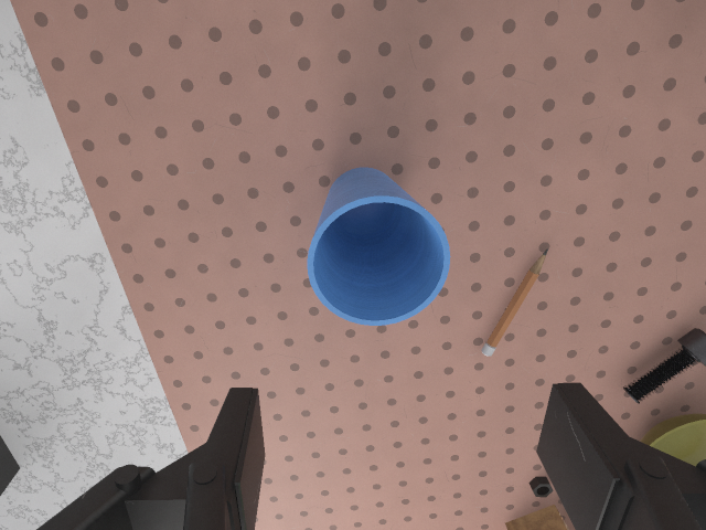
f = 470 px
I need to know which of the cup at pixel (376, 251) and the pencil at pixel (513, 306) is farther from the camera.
The pencil.

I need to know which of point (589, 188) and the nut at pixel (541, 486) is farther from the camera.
The nut at pixel (541, 486).

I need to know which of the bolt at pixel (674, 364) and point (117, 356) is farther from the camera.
Point (117, 356).

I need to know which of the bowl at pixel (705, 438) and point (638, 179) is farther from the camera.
The bowl at pixel (705, 438).

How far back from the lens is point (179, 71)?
27.1 centimeters.

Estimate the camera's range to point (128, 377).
141.5 centimeters.

